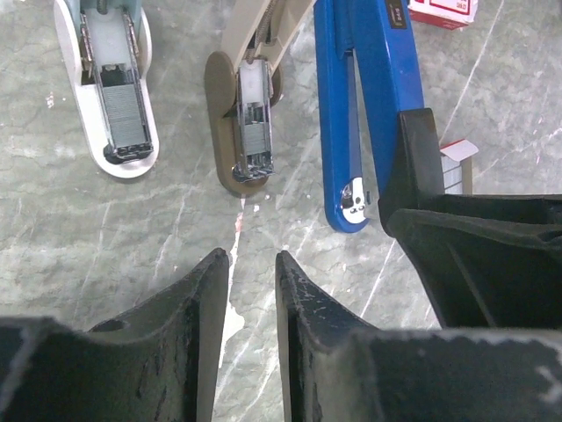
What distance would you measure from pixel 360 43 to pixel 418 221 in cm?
9.0

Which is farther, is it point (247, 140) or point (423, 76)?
point (423, 76)

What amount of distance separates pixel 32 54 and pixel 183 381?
0.436ft

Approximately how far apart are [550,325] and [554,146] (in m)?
0.361

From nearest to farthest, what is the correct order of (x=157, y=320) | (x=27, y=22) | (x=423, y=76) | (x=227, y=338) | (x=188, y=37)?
(x=157, y=320)
(x=27, y=22)
(x=188, y=37)
(x=227, y=338)
(x=423, y=76)

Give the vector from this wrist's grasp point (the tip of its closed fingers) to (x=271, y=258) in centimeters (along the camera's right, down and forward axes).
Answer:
(0.7, 0.8, 6.6)

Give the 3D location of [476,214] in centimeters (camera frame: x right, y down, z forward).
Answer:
(9.4, 0.2, 18.5)

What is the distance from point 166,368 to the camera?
0.197 feet

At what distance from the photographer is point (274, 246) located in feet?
0.704

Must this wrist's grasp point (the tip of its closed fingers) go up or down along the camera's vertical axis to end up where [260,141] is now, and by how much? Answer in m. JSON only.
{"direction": "up", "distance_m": 0.051}

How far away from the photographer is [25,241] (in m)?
0.143

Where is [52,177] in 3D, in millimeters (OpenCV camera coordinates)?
(-90, -13, 145)

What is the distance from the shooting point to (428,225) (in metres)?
0.169

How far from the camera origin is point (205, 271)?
0.378 ft

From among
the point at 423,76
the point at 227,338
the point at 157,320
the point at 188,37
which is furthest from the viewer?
the point at 423,76

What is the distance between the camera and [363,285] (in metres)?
0.265

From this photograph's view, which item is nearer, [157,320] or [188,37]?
[157,320]

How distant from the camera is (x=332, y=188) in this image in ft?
0.731

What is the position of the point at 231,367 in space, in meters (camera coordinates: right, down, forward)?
(-0.028, 0.087, 0.210)

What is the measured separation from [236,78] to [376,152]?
0.256 feet

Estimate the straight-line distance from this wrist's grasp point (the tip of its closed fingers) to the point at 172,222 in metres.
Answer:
0.050

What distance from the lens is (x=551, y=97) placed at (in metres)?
0.392

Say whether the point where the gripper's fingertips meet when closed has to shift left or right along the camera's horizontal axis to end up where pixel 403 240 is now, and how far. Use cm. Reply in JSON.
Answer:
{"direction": "right", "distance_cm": 7.0}

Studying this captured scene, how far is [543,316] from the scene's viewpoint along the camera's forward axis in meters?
0.134

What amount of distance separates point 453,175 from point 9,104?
11.21 inches

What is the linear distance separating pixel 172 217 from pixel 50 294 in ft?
0.196

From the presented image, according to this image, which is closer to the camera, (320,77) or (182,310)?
(182,310)
